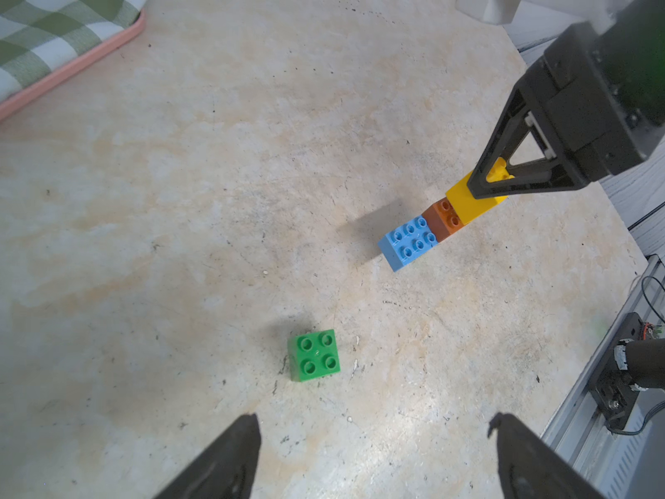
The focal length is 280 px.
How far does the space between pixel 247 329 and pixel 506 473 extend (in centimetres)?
20.4

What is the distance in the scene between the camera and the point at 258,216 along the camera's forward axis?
0.275 metres

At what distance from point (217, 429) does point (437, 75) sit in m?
0.518

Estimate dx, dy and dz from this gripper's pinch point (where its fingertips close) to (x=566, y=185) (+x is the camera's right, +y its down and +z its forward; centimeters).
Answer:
(11.8, -8.9, 5.0)

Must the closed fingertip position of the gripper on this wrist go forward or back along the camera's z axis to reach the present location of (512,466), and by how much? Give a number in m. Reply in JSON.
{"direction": "back", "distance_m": 0.020}

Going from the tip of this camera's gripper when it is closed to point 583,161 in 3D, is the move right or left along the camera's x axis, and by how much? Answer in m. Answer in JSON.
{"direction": "right", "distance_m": 0.113}

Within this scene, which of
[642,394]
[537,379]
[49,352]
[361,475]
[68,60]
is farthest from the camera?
[642,394]

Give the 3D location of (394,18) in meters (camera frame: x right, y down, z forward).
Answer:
(0.103, -0.347, 0.457)

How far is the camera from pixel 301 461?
0.216 m

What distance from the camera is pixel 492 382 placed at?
289mm

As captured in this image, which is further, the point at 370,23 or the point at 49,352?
the point at 370,23

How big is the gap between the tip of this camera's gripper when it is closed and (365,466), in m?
0.179

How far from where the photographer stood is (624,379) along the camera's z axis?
1.110 ft

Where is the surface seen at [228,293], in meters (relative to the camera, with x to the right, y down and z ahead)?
(-0.085, 0.035, 0.244)

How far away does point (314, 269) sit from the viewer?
0.895 feet

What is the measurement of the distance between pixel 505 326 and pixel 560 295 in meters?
0.133

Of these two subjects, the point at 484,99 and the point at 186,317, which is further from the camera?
the point at 484,99

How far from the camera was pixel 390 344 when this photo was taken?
269mm

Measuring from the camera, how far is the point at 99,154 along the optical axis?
10.00 inches

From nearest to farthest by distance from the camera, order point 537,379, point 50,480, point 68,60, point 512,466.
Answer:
point 512,466 < point 50,480 < point 68,60 < point 537,379

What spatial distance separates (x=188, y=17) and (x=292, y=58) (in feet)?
0.353

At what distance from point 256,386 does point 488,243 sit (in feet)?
1.061

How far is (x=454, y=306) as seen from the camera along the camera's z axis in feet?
1.007

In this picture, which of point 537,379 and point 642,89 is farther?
point 537,379

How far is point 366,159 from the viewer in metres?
0.340

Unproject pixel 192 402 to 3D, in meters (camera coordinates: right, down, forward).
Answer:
(-0.100, 0.104, 0.212)

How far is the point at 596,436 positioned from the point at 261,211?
0.485 metres
